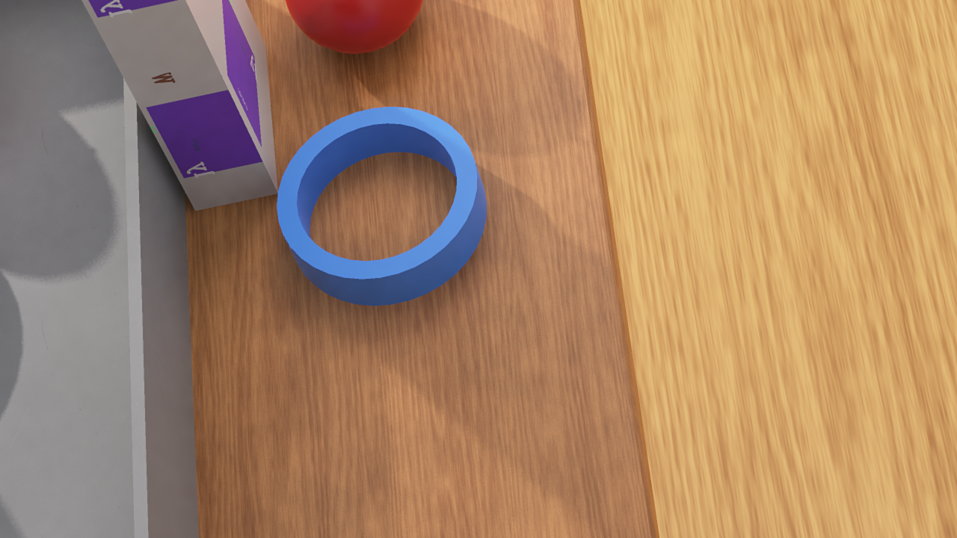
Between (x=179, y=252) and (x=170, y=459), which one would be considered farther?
(x=179, y=252)

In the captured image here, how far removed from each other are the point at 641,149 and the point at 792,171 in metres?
0.124

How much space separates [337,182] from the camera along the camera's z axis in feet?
3.607

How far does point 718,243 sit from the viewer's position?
1.789 m

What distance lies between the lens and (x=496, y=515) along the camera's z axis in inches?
39.01

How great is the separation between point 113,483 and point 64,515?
0.084ft

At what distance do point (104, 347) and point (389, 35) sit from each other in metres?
0.202

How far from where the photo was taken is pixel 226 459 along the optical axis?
40.59 inches

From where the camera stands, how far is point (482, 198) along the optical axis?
1.066 metres

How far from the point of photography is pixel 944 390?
66.39 inches

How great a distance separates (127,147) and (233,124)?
50mm

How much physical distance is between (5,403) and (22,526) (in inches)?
2.59

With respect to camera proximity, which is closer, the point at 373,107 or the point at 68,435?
the point at 68,435

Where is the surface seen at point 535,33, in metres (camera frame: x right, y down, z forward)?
(0.028, -0.115, 1.124)

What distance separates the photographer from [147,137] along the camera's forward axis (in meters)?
1.060

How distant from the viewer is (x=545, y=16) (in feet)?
3.701

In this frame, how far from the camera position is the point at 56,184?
1127 mm

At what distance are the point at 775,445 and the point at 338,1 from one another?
28.02 inches

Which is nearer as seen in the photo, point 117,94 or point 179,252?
point 179,252

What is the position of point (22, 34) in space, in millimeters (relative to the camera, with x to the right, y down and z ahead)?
(-235, -121, 1183)

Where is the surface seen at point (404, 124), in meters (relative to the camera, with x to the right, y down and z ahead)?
(-0.035, -0.068, 1.080)

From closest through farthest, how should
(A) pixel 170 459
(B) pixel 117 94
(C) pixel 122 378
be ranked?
(A) pixel 170 459
(C) pixel 122 378
(B) pixel 117 94

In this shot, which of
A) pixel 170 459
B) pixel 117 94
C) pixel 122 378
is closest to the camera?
pixel 170 459
